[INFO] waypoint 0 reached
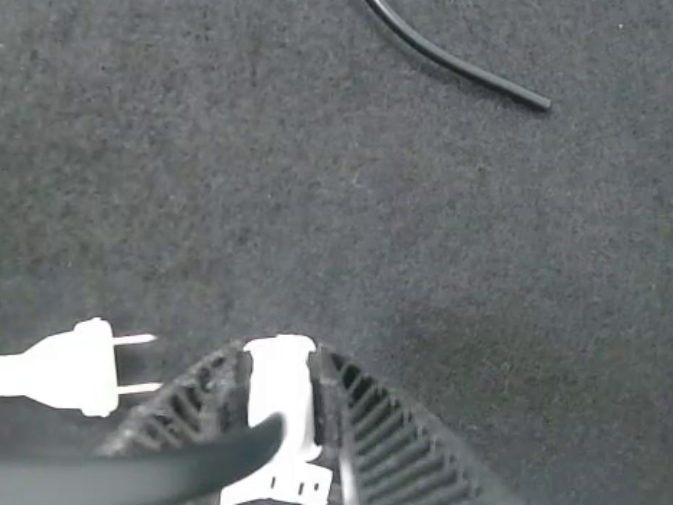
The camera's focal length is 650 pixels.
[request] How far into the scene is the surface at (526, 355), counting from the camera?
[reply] It's about 18.0 centimetres away.
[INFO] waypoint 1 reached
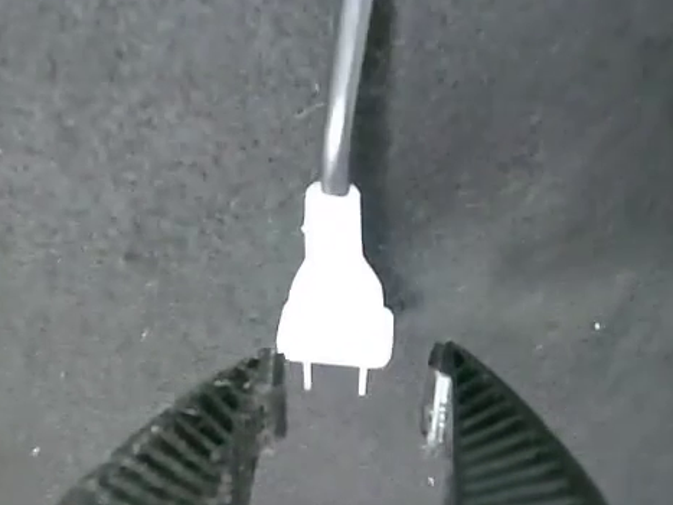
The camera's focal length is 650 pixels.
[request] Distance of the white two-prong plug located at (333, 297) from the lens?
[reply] 12.5 centimetres, roughly.
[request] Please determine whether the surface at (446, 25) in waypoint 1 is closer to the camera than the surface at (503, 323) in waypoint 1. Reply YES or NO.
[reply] YES
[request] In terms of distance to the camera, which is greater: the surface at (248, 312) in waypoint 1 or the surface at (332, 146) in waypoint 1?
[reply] The surface at (248, 312) in waypoint 1.
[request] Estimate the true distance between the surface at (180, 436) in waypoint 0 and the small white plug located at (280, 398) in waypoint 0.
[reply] roughly 2.2 centimetres
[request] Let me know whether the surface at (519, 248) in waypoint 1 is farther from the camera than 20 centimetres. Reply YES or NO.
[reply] NO
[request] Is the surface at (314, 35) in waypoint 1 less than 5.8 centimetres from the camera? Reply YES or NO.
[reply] NO
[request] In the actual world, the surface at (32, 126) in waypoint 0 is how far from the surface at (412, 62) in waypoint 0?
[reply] It comes to 11.2 centimetres.
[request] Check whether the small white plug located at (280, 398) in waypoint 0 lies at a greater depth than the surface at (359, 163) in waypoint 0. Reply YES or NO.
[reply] NO
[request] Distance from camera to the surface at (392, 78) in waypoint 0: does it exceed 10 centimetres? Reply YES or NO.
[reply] YES
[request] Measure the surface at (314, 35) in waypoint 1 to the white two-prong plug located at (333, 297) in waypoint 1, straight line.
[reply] Close to 4.7 centimetres.
